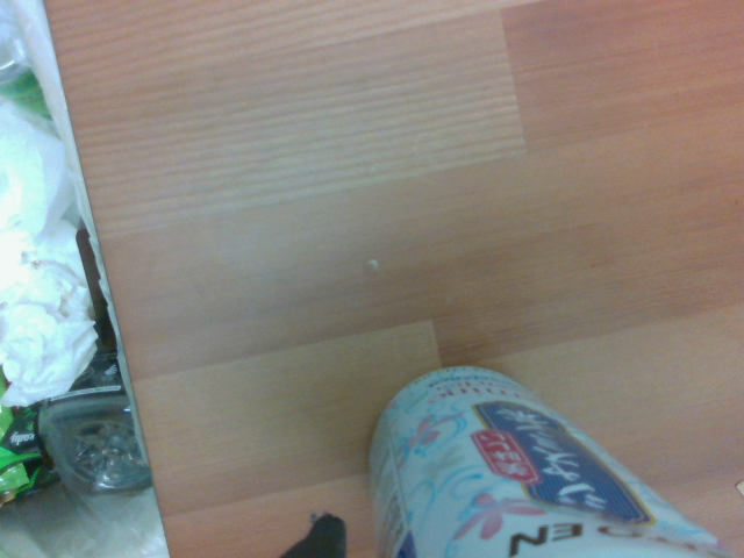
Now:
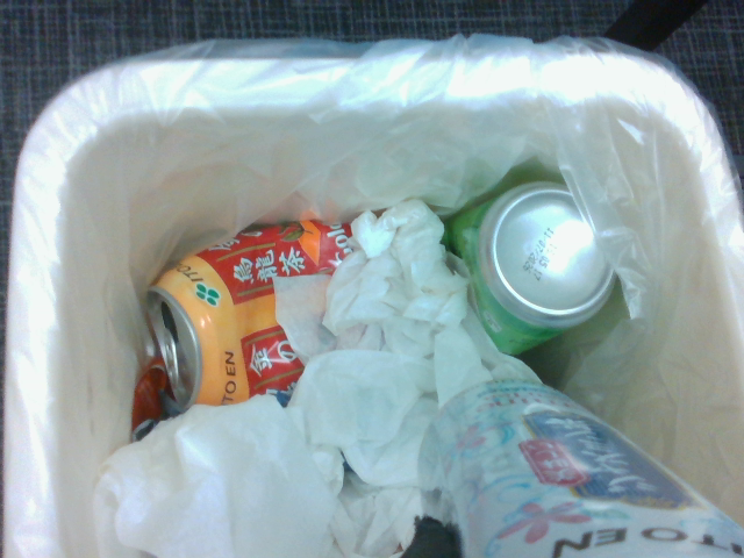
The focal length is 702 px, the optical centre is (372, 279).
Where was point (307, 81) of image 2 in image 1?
out of view
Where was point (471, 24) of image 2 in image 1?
out of view
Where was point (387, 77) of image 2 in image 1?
out of view
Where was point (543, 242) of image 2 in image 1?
out of view
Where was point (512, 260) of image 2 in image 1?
out of view
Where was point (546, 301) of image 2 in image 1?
out of view
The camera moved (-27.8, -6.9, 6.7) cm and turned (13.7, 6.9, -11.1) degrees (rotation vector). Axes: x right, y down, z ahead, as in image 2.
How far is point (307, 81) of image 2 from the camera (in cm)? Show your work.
Match in image 1: out of view, so can't triangulate
Depth by eye ≈ 22.2 cm
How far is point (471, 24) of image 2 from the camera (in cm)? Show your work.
Match in image 1: out of view, so can't triangulate
Depth by eye ≈ 44.8 cm
